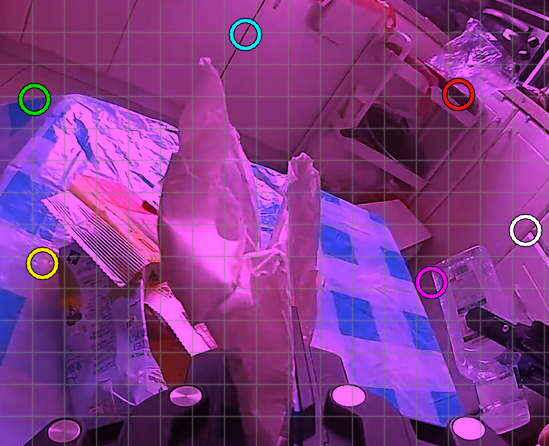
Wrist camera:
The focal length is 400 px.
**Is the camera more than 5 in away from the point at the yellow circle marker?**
Yes.

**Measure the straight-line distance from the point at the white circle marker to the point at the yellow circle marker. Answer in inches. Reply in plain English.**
A string stretched from the point at the white circle marker to the point at the yellow circle marker would measure 39.8 in.

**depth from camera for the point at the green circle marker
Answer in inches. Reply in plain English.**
Relative to the camera, the point at the green circle marker sits at a depth of 16.8 in.

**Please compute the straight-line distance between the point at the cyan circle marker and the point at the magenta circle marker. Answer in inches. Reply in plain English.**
The 3D distance between the point at the cyan circle marker and the point at the magenta circle marker comes to 37.6 in.

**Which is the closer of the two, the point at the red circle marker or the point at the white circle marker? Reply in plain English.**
Comparing the point at the red circle marker with the point at the white circle marker, the nearer to the camera is the point at the white circle marker.

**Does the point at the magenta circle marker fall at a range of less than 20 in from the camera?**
No.

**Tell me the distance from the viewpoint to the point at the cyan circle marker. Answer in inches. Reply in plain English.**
In this image, the depth of the point at the cyan circle marker is roughly 45.4 in.

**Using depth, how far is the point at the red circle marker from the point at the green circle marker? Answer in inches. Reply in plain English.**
The point at the green circle marker lies at a distance from the point at the red circle marker of about 43.3 in.

